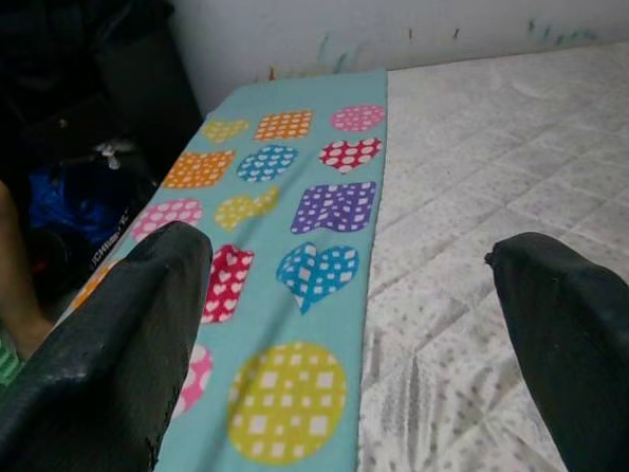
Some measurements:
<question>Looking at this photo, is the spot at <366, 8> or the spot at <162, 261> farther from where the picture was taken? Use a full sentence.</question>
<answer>In terms of distance to the camera, between the spot at <366, 8> and the spot at <162, 261> the larger belongs to the spot at <366, 8>.</answer>
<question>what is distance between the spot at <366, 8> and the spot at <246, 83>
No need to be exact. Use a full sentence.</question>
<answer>The real-world distance between the spot at <366, 8> and the spot at <246, 83> is approximately 11 in.</answer>
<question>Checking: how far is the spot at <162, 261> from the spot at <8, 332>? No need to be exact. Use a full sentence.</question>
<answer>The estimated distance from the spot at <8, 332> to the spot at <162, 261> is 34 in.</answer>
